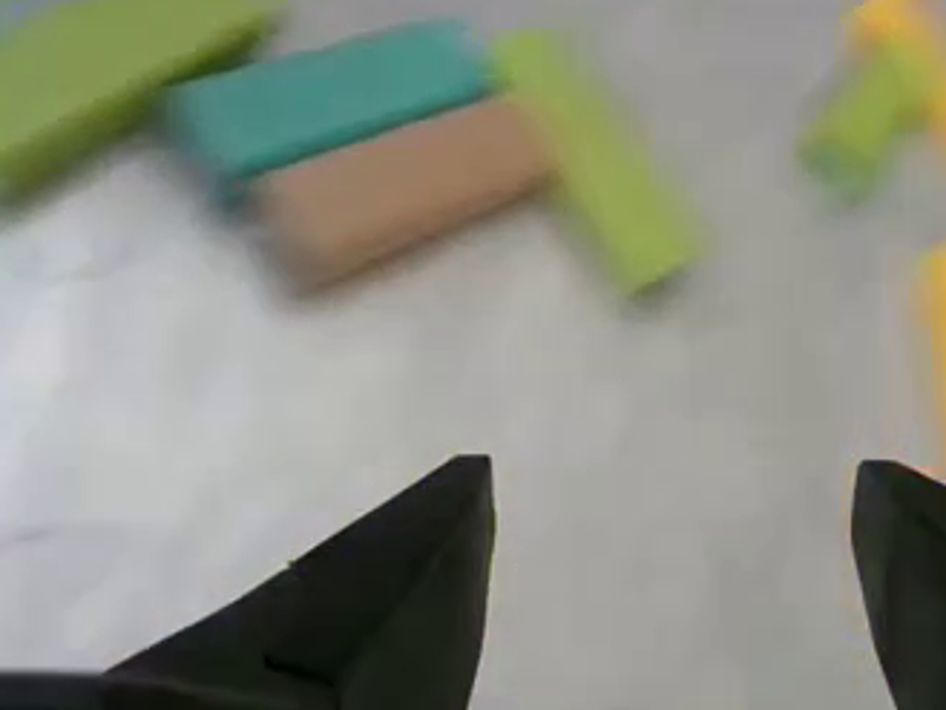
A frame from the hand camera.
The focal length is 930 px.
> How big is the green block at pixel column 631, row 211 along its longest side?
I'd put the green block at pixel column 631, row 211 at 0.079 m.
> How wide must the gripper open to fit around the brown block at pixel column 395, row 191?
Close to 0.026 m.
